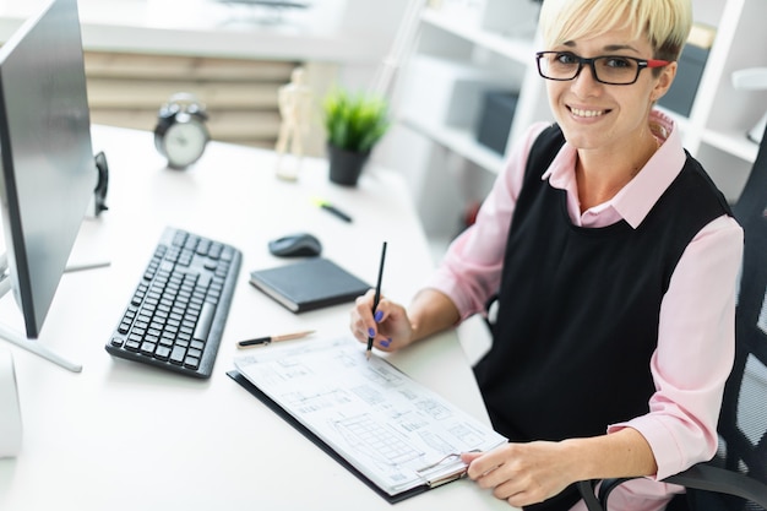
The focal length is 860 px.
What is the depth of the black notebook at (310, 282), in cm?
154.8
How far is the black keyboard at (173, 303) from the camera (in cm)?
136.4
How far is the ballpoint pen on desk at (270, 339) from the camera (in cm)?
136.1
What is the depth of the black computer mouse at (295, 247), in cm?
167.3
